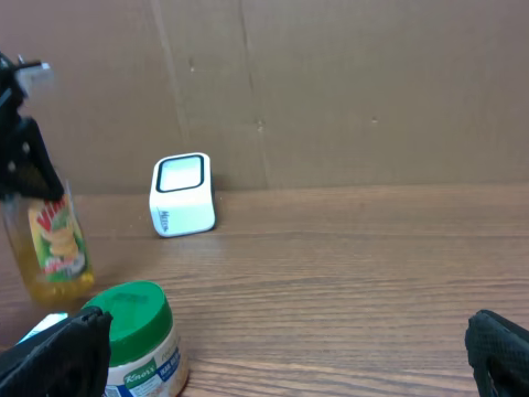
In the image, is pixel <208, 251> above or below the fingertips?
Above.

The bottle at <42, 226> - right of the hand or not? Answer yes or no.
No.

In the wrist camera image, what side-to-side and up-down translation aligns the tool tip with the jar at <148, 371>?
11.0 cm to the left, then 15.2 cm down.

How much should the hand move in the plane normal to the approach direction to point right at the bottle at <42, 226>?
23.6 cm to the left, then 8.9 cm down.

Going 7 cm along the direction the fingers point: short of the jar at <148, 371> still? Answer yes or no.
Yes.

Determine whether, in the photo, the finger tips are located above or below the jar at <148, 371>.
Above.

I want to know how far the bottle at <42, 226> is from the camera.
~32.5 cm.

